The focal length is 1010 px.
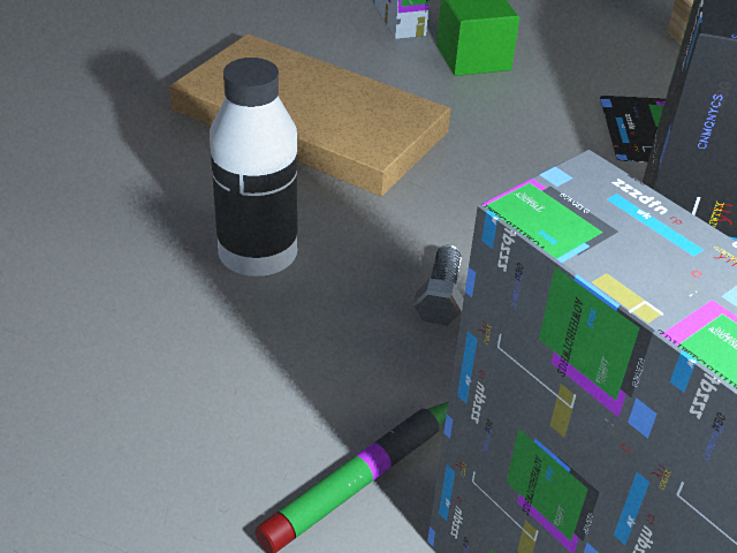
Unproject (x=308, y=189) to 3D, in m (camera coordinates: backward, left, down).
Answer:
(-0.682, 0.041, -0.059)

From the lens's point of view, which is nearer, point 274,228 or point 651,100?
point 274,228

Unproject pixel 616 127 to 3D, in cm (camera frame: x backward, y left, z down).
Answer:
(-75.4, -18.6, -11.2)

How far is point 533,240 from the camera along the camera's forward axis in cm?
32.9

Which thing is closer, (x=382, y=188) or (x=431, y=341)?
(x=431, y=341)

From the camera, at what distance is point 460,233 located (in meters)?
0.655

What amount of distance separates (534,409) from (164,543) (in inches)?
8.15

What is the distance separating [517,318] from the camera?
0.351m

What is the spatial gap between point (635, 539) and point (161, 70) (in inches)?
22.22

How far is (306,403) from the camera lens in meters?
0.543

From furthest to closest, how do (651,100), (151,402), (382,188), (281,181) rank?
(651,100) → (382,188) → (281,181) → (151,402)

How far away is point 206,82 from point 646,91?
0.344 metres

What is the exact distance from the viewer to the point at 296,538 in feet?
1.577

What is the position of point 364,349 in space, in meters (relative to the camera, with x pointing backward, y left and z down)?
(-0.574, 0.002, 0.042)

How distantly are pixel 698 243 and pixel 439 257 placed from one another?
0.934ft

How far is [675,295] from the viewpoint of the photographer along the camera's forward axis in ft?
1.025

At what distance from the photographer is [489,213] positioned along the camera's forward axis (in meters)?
0.339

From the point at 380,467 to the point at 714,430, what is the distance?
0.230m

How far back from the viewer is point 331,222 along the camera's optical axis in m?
0.657

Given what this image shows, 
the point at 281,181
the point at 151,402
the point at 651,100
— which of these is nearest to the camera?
the point at 151,402

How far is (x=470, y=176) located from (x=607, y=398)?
1.270 feet

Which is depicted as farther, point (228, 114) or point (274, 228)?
point (274, 228)

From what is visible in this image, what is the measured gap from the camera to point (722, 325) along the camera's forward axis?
0.304m
